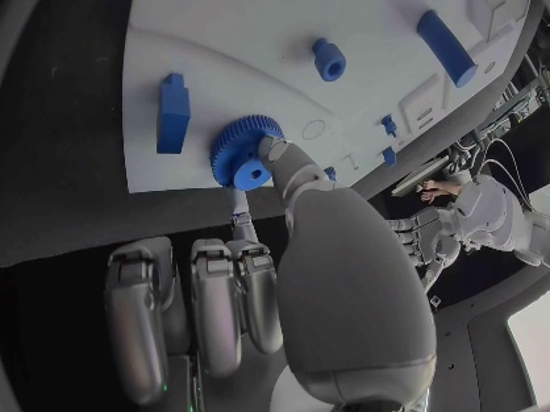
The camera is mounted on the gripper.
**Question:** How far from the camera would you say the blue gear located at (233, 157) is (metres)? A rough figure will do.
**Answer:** 0.12

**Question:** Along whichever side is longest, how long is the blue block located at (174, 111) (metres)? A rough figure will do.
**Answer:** 0.03

